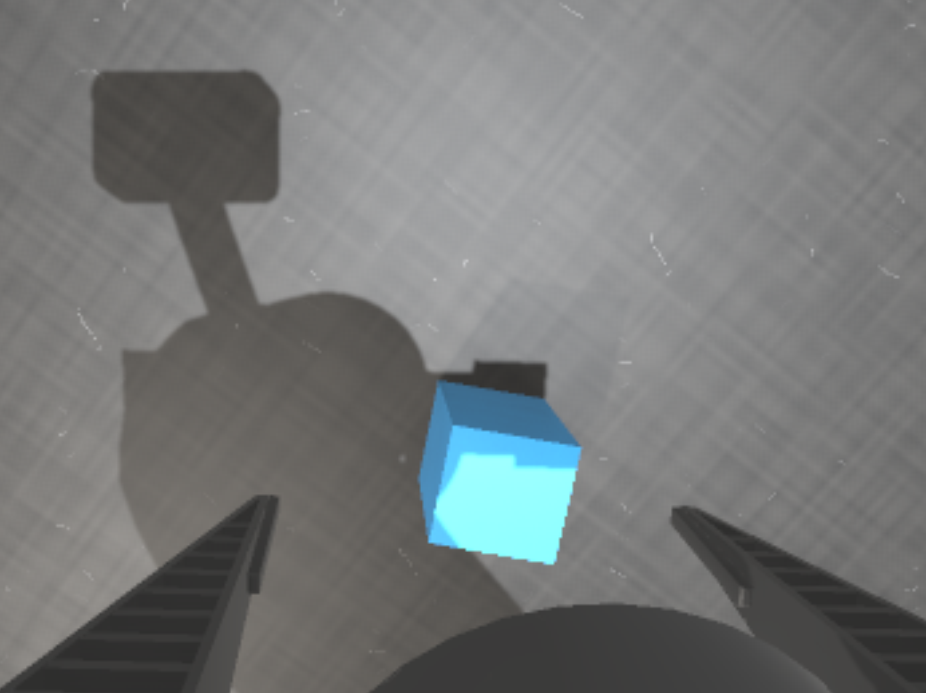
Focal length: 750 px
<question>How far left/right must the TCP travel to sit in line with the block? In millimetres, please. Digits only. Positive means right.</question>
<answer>+19</answer>
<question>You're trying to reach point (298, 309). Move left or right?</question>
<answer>left</answer>
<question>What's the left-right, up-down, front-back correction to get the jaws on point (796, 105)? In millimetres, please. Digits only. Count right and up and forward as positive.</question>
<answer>(+134, +91, +135)</answer>
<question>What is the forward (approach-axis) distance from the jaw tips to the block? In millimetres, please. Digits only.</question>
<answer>80</answer>
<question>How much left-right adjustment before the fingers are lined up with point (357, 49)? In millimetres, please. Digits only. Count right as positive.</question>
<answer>-26</answer>
